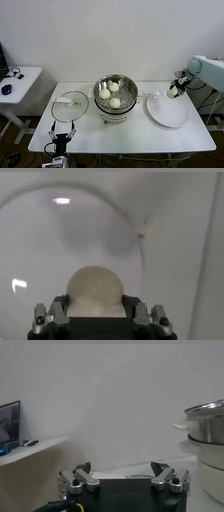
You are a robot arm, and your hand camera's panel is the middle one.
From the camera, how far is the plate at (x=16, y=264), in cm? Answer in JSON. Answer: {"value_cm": 31.4}
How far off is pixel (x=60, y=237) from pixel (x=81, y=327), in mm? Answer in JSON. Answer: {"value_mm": 219}
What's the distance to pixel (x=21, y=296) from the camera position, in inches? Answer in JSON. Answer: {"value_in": 12.7}
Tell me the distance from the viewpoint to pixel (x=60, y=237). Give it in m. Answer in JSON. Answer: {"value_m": 0.336}
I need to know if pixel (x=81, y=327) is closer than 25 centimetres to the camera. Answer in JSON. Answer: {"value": true}
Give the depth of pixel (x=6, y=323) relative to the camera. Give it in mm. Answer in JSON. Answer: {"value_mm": 318}
